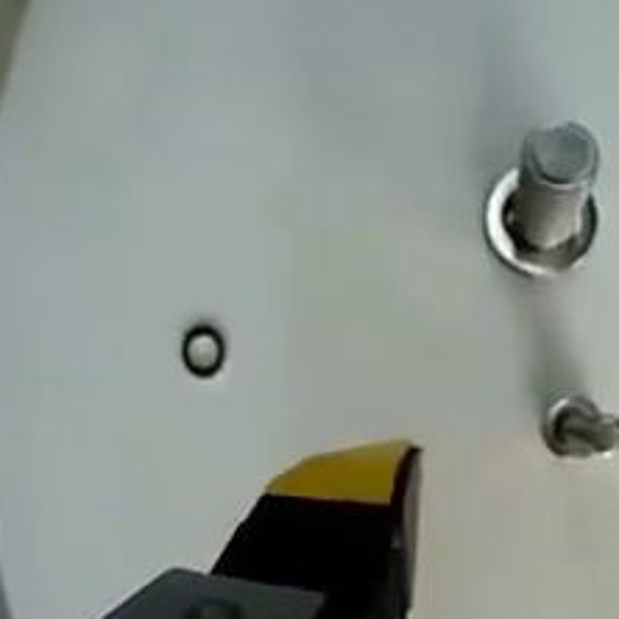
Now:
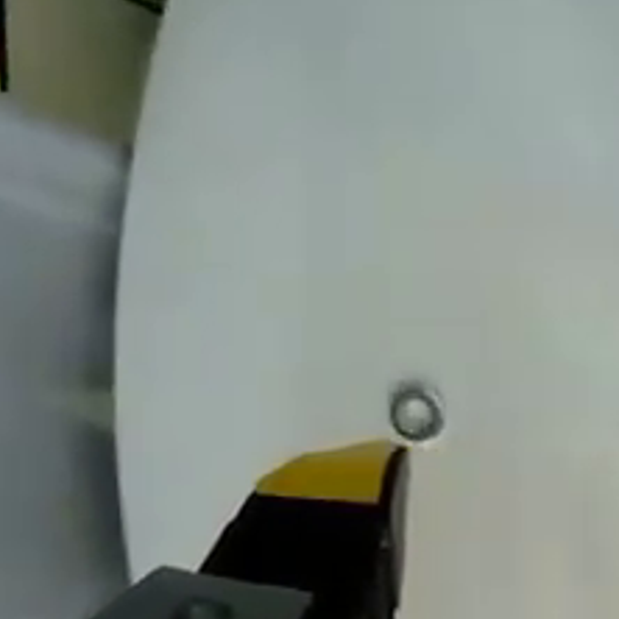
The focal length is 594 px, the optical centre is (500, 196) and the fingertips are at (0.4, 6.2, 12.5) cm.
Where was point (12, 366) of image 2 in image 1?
out of view
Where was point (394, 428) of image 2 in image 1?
[187, 366]
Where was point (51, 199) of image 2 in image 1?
out of view
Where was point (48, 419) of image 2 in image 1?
out of view
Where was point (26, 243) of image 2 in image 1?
out of view
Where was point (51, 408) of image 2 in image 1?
out of view
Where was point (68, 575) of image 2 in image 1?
out of view
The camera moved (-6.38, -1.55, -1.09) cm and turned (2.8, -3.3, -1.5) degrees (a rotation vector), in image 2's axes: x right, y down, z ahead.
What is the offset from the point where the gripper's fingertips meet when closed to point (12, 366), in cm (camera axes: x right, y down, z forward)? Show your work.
In image 1: out of view, so can't triangulate
Depth: about 18.3 cm
Right of the camera: about -21.0 cm
Down from the camera: about 7.3 cm
Offset = (right, down, depth) - fingertips = (-21.0, 7.3, 18.3) - (0.4, 6.2, 12.5) = (-21.4, 1.1, 5.8) cm
If I closed now, would that point be between the fingertips? no
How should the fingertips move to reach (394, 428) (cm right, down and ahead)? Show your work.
In image 1: (187, 366)
Lens distortion: too large to triangulate
Depth: about 19.5 cm
Right of the camera: about -3.8 cm
Down from the camera: about 8.1 cm
Offset = (right, down, depth) - fingertips = (-3.8, 8.1, 19.5) - (0.4, 6.2, 12.5) = (-4.2, 1.9, 7.0) cm
If I closed now, would that point be between the fingertips? no
